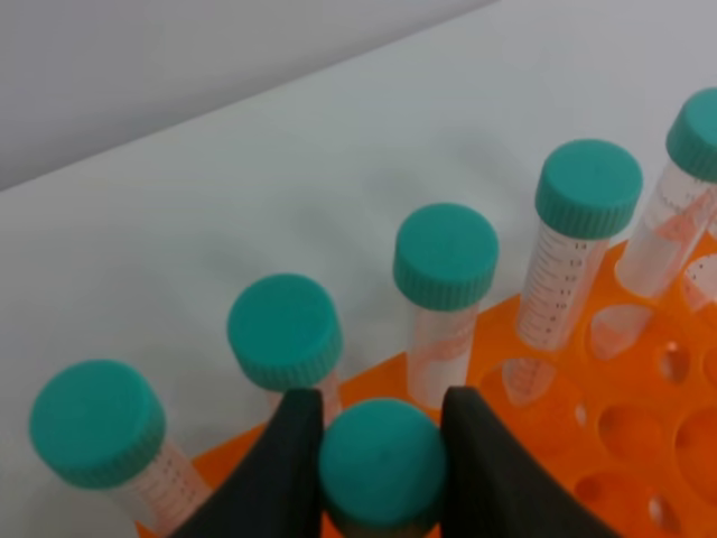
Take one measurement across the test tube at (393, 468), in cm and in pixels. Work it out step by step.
Physical span ≈ 1.9 cm
Edges: (318, 468), (446, 468)
Apparent span = 446 − 318 = 128 px
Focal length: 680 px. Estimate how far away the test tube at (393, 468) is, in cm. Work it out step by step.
Distance from the camera = focal length × physical span ÷ apparent span = 680 × 1.9 ÷ 128 = 10.1 cm
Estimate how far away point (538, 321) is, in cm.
19.1
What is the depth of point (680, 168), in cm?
16.0
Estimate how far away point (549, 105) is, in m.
0.325
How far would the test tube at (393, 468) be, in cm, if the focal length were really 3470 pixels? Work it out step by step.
Distance from the camera = focal length × physical span ÷ apparent span = 3470 × 1.9 ÷ 128 = 51.5 cm
